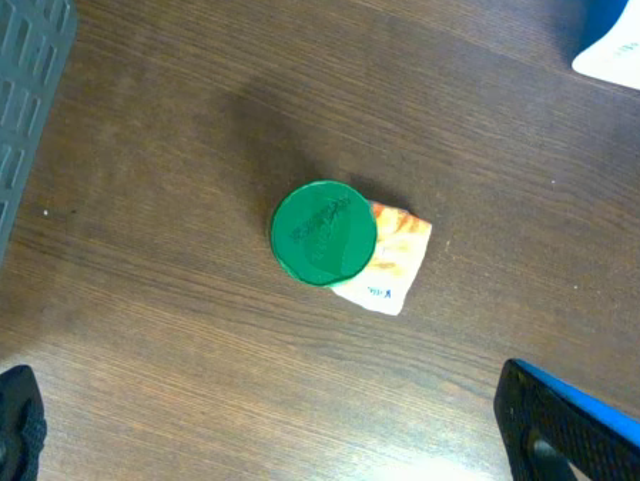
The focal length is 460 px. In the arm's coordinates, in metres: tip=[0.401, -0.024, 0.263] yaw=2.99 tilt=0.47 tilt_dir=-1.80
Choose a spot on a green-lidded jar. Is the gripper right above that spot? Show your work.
Green-lidded jar: pixel (322, 223)
Where the gripper would land: (257, 272)
Offset right in the picture ≈ 0.039 m
Offset up in the picture ≈ 0.038 m
Picture right, in the arm's axes = (cos(yaw), sin(yaw)) = (cos(2.99), sin(2.99)) = (-0.989, 0.151)
Picture up, in the arm's axes = (-sin(yaw), cos(yaw)) = (-0.151, -0.989)
Move = offset right × picture right + offset up × picture up = 0.039 × (-0.989, 0.151) + 0.038 × (-0.151, -0.989) = (-0.044, -0.032) m
New position = tip + move = (0.401, -0.024) + (-0.044, -0.032) = (0.357, -0.056) m
Length of the move = √((-0.044)² + (-0.032)²) = 0.054 m
Lined up (within 0.02 m)? 0.054 ≥ 0.02, so no
